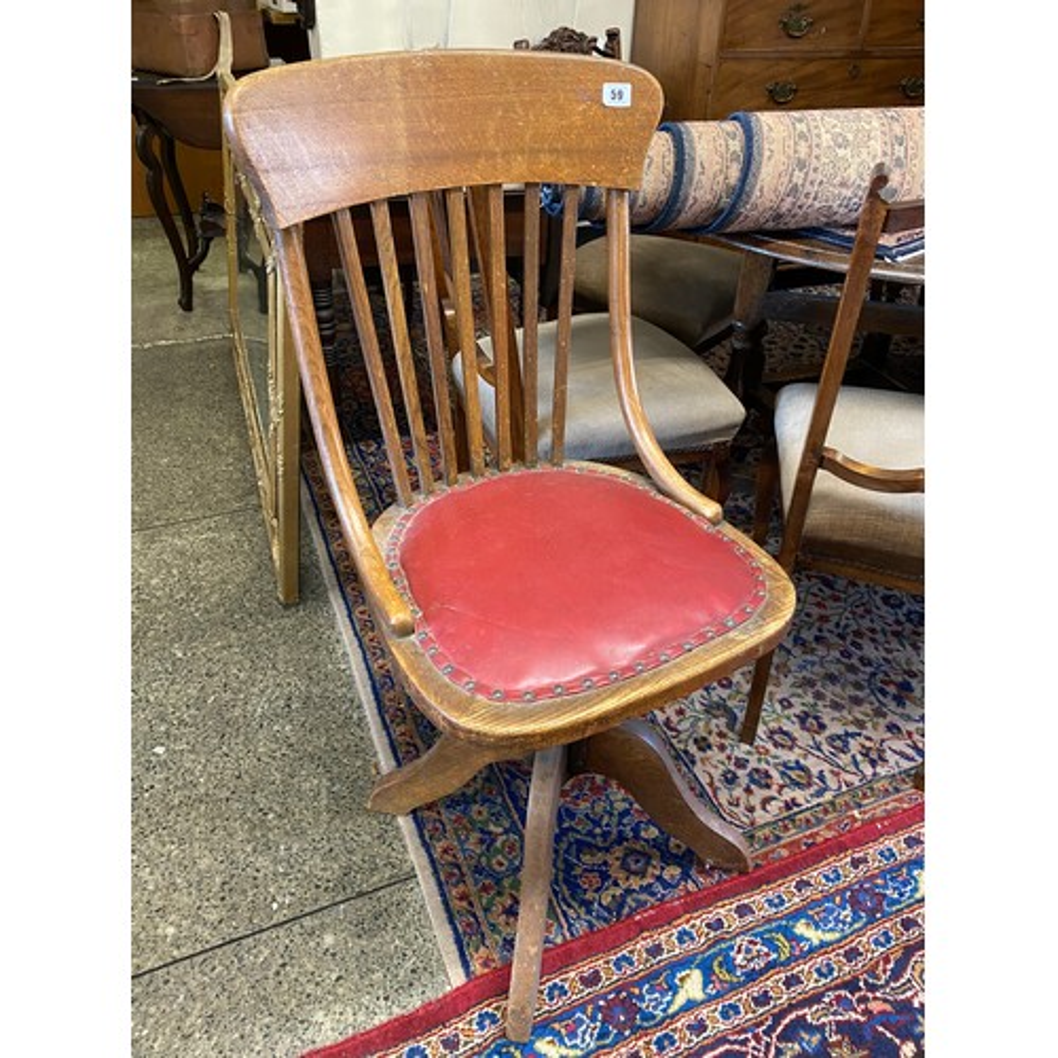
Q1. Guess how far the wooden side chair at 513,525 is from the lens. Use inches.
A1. 52.0 in

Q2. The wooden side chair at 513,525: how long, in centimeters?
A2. 95.9 cm

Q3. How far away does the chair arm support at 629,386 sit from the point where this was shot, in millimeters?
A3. 1411 mm

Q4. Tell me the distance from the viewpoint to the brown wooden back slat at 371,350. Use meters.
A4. 1.309 m

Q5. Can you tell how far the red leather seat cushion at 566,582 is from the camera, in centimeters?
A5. 124.5 cm

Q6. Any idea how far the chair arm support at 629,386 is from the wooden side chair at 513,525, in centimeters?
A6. 21.7 cm

